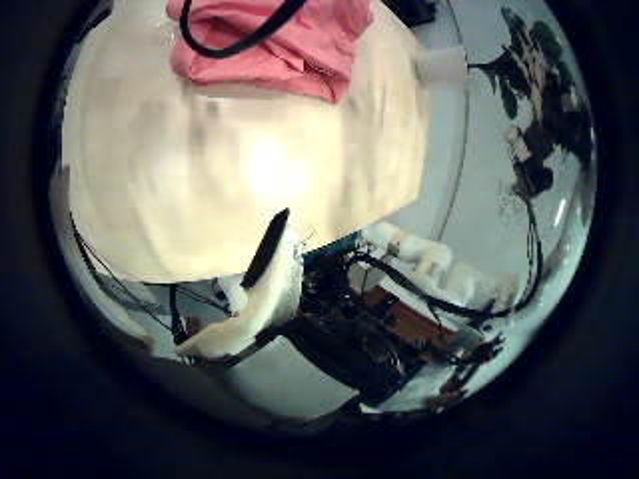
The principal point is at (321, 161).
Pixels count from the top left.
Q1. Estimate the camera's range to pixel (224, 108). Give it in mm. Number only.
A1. 190

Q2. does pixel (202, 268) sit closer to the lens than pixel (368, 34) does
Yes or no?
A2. yes

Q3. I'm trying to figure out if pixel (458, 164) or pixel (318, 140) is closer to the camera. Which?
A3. pixel (318, 140)

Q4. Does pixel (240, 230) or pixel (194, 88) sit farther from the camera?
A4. pixel (240, 230)

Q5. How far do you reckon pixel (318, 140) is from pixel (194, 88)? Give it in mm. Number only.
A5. 229

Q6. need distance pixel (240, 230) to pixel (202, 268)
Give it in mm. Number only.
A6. 120

